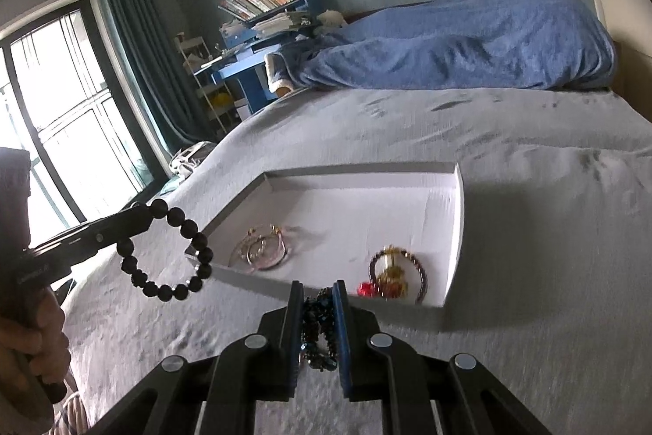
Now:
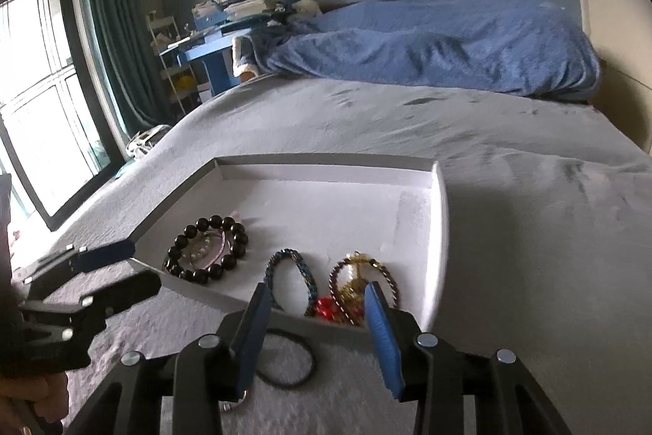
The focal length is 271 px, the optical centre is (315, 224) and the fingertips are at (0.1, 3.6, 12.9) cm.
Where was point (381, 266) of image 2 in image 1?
[411, 255]
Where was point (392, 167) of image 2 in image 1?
[420, 172]
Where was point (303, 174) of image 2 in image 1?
[343, 182]
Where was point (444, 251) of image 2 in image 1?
[459, 239]
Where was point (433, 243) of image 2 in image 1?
[455, 235]
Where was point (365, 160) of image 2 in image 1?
[396, 167]
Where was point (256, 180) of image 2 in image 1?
[302, 190]
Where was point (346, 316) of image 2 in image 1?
[382, 296]
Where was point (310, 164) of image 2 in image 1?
[349, 173]
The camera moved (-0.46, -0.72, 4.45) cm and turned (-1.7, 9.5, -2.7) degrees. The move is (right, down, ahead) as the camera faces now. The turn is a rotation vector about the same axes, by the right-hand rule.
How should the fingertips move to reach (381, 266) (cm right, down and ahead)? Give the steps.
Match in image 1: (411, 255)
Lens distortion: too large to triangulate
Depth ~ 19.9 cm
Right of the camera ~ 5.0 cm
Down from the camera ~ 3.2 cm
From the fingertips = (right, down, depth) - fingertips = (5.0, 3.2, 19.9) - (0.1, 3.6, 12.9) = (4.9, -0.4, 7.0) cm
Between the fingers? no
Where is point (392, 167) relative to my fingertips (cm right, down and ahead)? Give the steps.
Match in image 1: (420, 172)
Lens distortion: too large to triangulate
Depth ~ 27.0 cm
Right of the camera ~ 8.1 cm
Down from the camera ~ -5.9 cm
From the fingertips = (right, down, depth) - fingertips = (8.1, -5.9, 27.0) - (0.1, 3.6, 12.9) = (8.0, -9.5, 14.1) cm
Between the fingers? no
